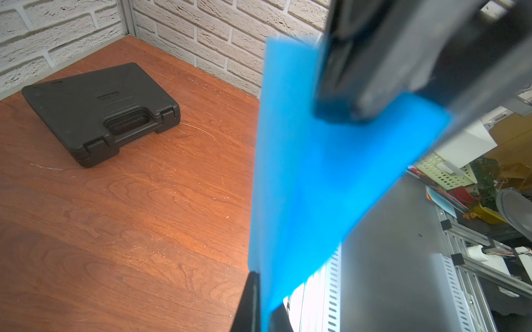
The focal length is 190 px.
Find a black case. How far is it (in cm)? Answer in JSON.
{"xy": [100, 109], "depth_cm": 39.4}
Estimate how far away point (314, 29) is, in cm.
53.0
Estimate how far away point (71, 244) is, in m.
0.32
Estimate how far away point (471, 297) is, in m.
0.54
